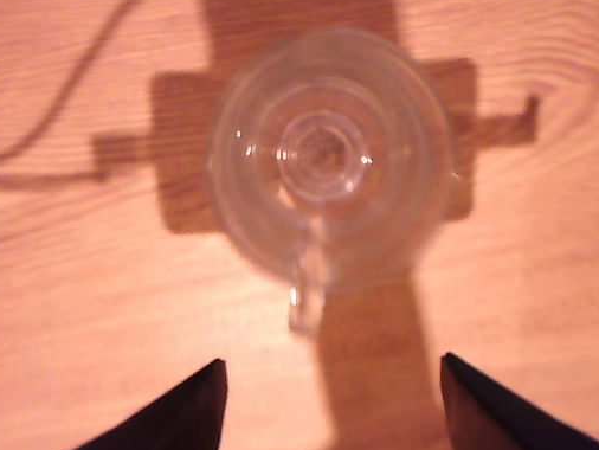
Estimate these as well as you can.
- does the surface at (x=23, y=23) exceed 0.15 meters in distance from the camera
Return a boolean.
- True
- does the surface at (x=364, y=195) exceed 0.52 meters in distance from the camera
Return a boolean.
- False
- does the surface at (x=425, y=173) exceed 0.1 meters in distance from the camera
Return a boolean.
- True
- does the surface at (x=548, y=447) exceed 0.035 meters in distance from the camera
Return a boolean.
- True
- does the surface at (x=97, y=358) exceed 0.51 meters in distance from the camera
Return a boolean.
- False
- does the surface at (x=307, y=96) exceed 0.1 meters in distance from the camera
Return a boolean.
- True
